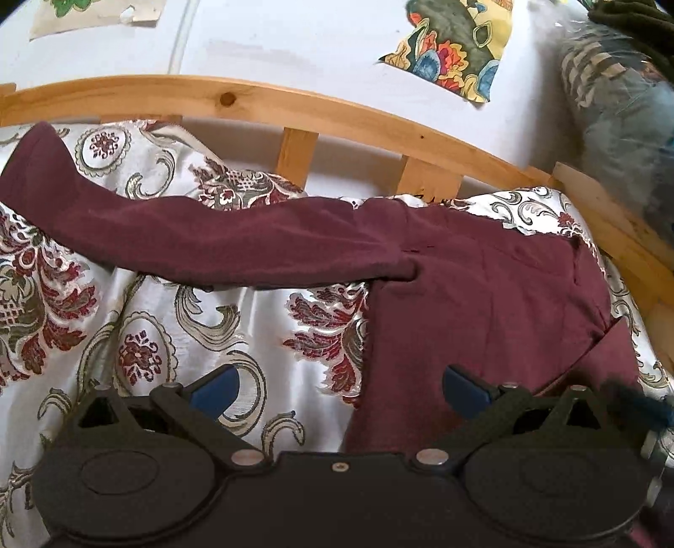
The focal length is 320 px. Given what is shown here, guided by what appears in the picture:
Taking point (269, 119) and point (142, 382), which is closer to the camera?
point (142, 382)

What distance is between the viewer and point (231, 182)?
1.082 feet

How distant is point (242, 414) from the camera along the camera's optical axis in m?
0.187

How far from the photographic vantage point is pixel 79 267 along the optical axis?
19.3 cm

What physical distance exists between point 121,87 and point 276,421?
1.380 feet

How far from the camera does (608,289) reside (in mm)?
366

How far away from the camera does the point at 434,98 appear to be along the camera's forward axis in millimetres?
455

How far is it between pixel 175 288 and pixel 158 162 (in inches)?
6.38

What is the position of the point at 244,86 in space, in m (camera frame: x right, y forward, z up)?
(-0.120, 0.320, 0.255)

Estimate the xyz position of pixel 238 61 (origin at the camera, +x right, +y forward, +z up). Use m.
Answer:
(-0.145, 0.344, 0.327)

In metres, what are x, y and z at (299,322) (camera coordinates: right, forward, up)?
(-0.033, 0.250, -0.025)

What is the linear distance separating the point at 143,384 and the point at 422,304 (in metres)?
0.234

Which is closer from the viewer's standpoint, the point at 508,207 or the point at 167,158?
the point at 167,158

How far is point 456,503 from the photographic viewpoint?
0.145ft

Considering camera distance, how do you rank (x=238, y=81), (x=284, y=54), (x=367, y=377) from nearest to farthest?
1. (x=367, y=377)
2. (x=238, y=81)
3. (x=284, y=54)

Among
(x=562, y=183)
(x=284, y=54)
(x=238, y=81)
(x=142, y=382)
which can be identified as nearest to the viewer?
(x=142, y=382)

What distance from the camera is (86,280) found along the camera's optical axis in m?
0.193

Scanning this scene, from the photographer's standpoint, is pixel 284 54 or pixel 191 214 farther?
pixel 284 54

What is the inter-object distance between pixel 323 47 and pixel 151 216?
1.142 feet

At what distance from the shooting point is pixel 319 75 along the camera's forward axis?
1.278 ft

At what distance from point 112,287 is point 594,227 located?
28.80 inches

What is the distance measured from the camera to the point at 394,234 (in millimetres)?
350

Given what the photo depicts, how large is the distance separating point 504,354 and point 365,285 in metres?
0.154
